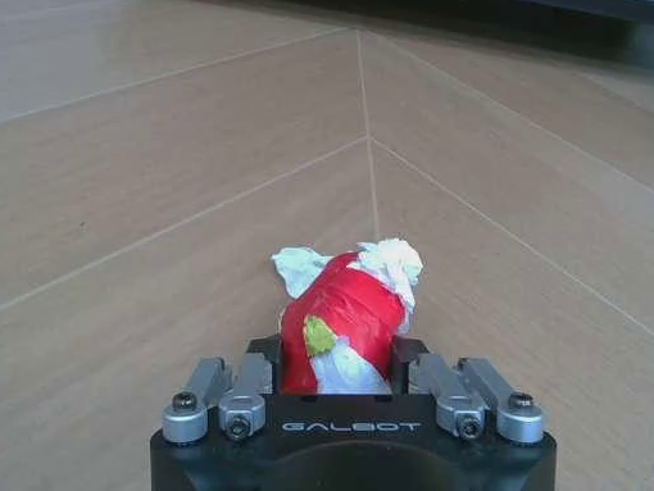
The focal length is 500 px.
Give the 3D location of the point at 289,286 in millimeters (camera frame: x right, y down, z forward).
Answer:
(-20, 21, 259)

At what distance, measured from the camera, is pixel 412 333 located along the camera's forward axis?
10.04 inches

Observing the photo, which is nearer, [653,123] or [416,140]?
[416,140]

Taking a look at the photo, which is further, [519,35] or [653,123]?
[519,35]

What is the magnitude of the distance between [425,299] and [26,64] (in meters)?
0.33

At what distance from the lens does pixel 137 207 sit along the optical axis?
0.28 m

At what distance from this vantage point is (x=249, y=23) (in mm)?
464

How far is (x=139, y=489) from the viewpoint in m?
0.18

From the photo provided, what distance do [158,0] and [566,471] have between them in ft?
1.61

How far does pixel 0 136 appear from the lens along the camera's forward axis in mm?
298

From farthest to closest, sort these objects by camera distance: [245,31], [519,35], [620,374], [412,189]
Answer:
[519,35] → [245,31] → [412,189] → [620,374]

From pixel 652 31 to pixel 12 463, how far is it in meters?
0.77

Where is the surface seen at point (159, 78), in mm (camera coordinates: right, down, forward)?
(-128, -127, 374)

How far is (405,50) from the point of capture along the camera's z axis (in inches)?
18.91

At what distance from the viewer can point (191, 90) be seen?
0.37 metres

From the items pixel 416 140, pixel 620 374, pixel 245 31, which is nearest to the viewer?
pixel 620 374

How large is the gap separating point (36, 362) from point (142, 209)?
10.2 centimetres

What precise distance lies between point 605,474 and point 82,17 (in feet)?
1.60

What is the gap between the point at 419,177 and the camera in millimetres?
347

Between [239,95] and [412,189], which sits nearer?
[412,189]

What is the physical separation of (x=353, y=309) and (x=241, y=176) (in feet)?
0.49

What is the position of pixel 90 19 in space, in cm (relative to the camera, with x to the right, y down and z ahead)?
(-20.4, -19.4, 41.8)

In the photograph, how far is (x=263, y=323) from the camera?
0.799 ft
